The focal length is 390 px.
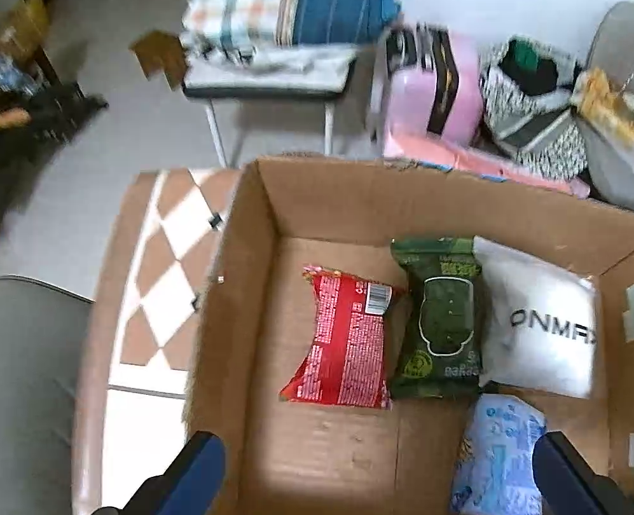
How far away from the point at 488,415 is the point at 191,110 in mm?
1490

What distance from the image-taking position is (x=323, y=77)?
83.8 cm

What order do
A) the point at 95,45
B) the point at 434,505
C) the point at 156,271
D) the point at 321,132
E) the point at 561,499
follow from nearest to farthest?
the point at 561,499
the point at 434,505
the point at 156,271
the point at 321,132
the point at 95,45

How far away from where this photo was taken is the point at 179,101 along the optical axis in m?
1.436

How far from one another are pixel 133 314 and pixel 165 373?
0.210 ft

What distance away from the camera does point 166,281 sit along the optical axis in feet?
1.094

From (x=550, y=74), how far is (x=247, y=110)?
102.0cm

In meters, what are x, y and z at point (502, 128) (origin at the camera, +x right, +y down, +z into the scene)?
(0.406, -0.311, 0.790)

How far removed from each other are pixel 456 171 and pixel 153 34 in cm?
174.0

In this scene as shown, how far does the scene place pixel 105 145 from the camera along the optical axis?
1369 millimetres

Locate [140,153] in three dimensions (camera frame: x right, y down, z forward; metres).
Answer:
(-0.668, -0.406, 1.329)

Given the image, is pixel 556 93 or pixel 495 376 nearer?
pixel 495 376

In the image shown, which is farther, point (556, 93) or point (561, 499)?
point (556, 93)

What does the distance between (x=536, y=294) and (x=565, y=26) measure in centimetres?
95.7

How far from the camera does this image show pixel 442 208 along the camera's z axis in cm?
26.8

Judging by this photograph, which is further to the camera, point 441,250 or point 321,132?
point 321,132

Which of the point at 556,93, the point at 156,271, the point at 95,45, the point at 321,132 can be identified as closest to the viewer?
the point at 156,271

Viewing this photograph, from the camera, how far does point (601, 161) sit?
0.734 meters

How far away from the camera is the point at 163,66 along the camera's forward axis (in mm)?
1421

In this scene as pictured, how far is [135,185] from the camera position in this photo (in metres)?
0.383

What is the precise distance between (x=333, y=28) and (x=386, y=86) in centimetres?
19.1

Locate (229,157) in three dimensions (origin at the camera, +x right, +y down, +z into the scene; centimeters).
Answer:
(-30.4, -34.6, 128.6)

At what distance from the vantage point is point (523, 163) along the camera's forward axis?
2.671 ft
